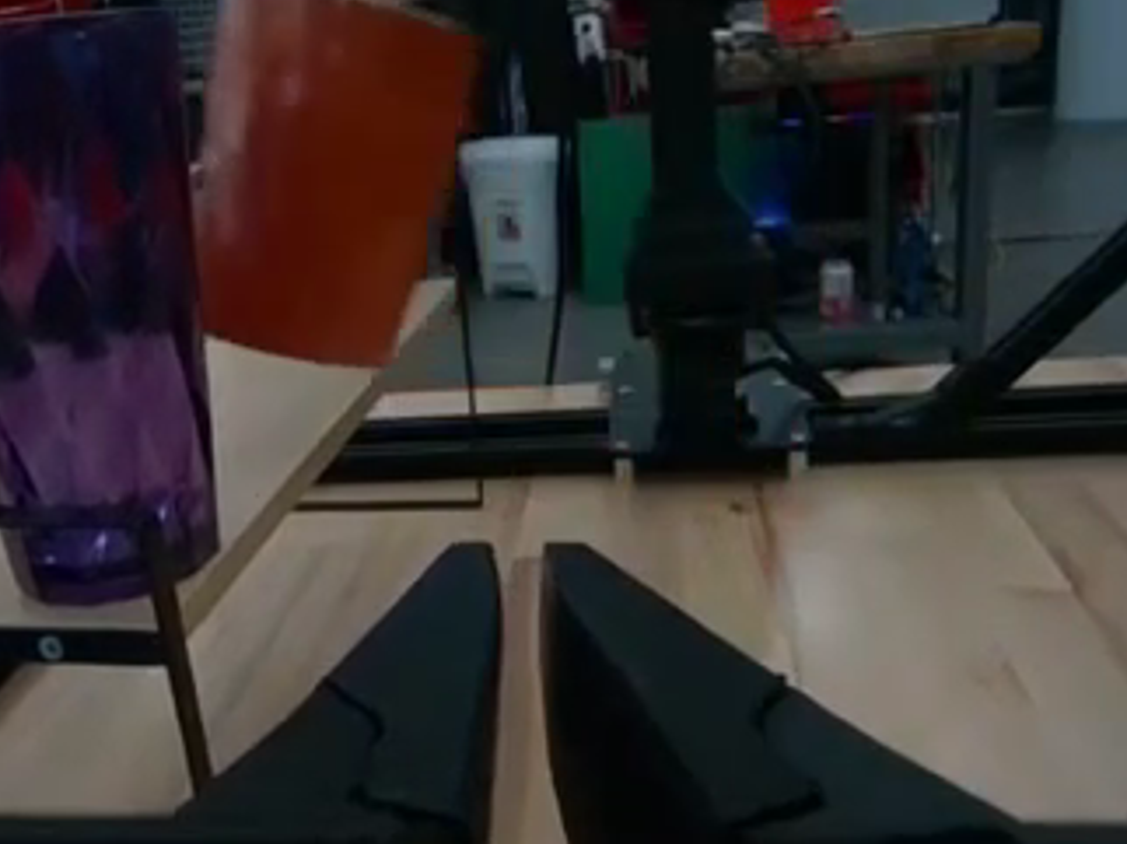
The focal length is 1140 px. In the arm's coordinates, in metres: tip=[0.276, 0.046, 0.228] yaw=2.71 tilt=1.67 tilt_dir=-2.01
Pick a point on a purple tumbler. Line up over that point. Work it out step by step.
Purple tumbler: pixel (19, 113)
Going straight down, the gripper lands: below the image
Gap right in the image: about -0.107 m
Gap up in the image: about 0.181 m
Image right, in the arm's axes = (cos(yaw), sin(yaw)) = (cos(2.71), sin(2.71)) = (-0.908, 0.418)
Image up, in the arm's axes = (-sin(yaw), cos(yaw)) = (-0.418, -0.908)
Move = gap right * image right + gap up * image up = -0.107 * (-0.908, 0.418) + 0.181 * (-0.418, -0.908) = (0.021, -0.209) m
Goal = tip + move = (0.276, 0.046) + (0.021, -0.209) = (0.297, -0.163) m
Distance to move = sqrt(0.021^2 + (-0.209)^2) = 0.210 m
Lined up before moving (within 0.02 m)? 0.210 >= 0.02, so no
